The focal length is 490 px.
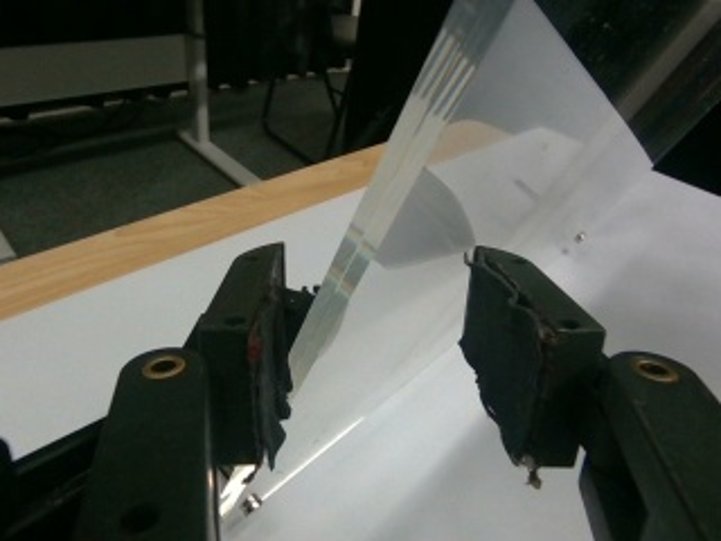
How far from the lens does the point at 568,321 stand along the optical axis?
0.08 m

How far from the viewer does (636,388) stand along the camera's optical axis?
0.07m

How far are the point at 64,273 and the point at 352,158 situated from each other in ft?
0.97

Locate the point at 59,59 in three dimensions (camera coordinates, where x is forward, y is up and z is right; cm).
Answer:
(138.2, 62.1, -88.5)

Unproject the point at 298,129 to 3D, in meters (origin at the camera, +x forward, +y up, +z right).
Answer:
(2.117, 0.613, -0.271)

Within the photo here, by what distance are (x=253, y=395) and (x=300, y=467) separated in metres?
0.14

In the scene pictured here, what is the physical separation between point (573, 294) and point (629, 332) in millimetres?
41

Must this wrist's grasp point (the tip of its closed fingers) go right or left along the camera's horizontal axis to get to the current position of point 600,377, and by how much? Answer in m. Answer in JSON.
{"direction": "right", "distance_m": 0.031}

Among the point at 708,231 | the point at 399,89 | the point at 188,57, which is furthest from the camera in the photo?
the point at 188,57

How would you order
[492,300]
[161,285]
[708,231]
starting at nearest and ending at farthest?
[492,300] → [161,285] → [708,231]

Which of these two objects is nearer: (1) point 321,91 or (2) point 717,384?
(2) point 717,384

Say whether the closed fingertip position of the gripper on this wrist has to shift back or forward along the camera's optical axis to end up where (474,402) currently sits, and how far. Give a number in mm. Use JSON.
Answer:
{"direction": "forward", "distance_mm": 138}

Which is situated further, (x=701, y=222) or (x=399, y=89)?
(x=399, y=89)

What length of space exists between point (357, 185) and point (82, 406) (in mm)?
306

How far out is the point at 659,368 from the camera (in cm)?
7.0

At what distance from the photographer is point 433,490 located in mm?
208

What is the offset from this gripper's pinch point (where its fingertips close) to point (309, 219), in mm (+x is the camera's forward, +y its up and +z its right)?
(249, 40, -41)

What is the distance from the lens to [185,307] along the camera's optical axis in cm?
26.9

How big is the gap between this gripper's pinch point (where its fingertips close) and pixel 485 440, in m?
0.15

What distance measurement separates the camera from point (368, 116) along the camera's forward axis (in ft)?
4.69

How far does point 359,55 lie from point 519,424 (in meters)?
1.47

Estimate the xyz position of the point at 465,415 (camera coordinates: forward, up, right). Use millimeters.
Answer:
(242, -71, 51)

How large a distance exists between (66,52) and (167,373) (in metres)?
1.70

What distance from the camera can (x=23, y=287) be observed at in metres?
0.28

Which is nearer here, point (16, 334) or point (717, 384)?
point (16, 334)

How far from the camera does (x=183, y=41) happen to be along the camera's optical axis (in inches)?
64.13

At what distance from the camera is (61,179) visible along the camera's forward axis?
1.53 m
